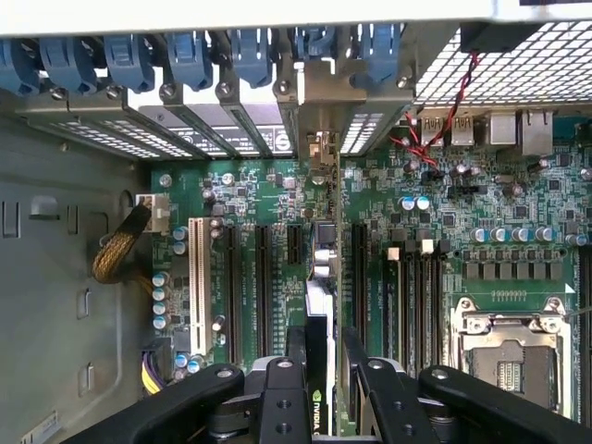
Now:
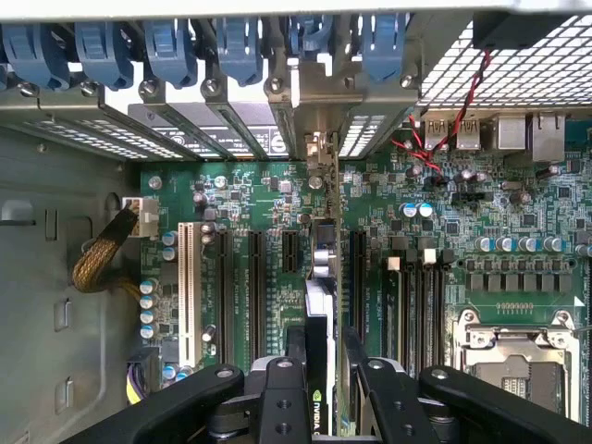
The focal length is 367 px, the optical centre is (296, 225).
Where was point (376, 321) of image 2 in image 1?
[378, 310]
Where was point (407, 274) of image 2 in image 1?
[406, 264]
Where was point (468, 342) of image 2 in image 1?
[465, 329]
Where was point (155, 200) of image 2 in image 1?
[166, 197]
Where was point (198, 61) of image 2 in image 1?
[213, 66]
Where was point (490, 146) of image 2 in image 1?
[483, 142]
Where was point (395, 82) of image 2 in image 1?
[392, 83]
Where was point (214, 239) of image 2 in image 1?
[222, 233]
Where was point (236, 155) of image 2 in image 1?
[242, 154]
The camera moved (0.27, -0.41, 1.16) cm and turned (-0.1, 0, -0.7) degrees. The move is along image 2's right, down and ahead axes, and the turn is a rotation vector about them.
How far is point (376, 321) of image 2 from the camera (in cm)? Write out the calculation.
In image 1: (378, 310)
Lens distortion: small
Without the rotation = (378, 310) rotated by (0.1, 0, 0.7) degrees = (377, 310)
Disparity in y = 310 - 321 = -11 px
Pixels from centre = 310 - 225 = 85 px
Depth = (focal length * move down - pixels from centre * move ahead) / disparity = (367 * (-0.41) - 85 * 1.16) / (-11) = (-150.47 - 98.6) / (-11) = -249.07 / (-11) = 22.6 cm
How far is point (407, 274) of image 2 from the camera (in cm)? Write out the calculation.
In image 1: (406, 264)
Lens distortion: small
Without the rotation = (406, 264) rotated by (0.1, 0, 0.7) degrees = (405, 265)
Disparity in y = 265 - 274 = -9 px, too small to triangulate
Depth ≈ 21.7 cm
